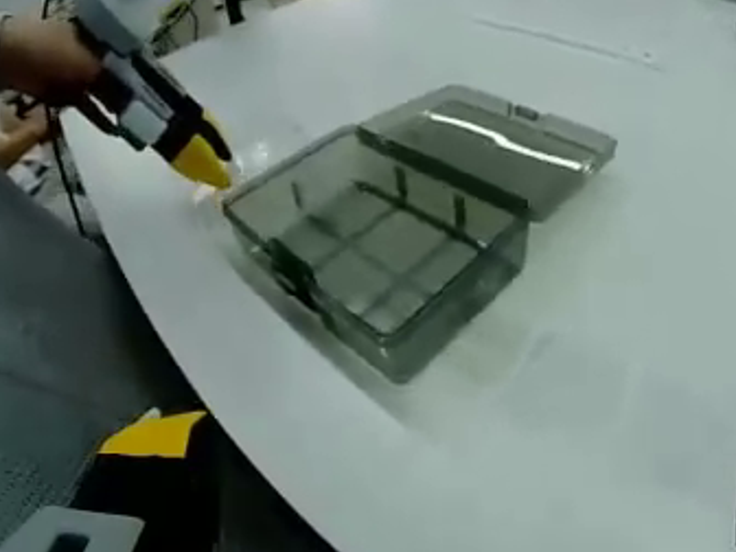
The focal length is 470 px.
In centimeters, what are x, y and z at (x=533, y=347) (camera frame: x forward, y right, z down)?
(23.0, 8.5, 3.9)

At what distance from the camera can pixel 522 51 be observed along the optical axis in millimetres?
495

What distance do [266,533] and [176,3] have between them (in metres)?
0.318

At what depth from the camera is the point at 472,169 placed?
29.6 centimetres

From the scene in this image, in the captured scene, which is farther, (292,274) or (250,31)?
(250,31)

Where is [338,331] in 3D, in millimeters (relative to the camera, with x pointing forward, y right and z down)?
(247, -16, 30)

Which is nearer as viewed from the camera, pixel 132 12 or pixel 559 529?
pixel 559 529

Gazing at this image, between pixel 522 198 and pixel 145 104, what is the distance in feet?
0.815

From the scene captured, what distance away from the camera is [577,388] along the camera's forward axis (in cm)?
20.8

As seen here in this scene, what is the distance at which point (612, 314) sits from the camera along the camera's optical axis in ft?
0.756

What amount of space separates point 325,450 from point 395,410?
0.040 meters

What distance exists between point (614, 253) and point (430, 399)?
0.148 meters

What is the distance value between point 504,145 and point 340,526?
0.268 meters

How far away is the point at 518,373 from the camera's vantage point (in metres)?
0.221

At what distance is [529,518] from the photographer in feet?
0.565

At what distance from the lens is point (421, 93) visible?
0.447 meters

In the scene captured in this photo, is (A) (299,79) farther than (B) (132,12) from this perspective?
Yes

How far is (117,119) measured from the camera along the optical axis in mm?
272

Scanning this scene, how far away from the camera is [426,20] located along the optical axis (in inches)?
24.67

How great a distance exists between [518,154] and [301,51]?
42.7cm

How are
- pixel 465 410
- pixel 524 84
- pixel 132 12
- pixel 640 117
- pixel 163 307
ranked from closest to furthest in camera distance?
pixel 465 410
pixel 132 12
pixel 163 307
pixel 640 117
pixel 524 84

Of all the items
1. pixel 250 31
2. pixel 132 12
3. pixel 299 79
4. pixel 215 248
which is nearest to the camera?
pixel 132 12

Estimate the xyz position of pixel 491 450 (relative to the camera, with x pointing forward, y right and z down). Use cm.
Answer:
(19.8, 5.3, 8.2)
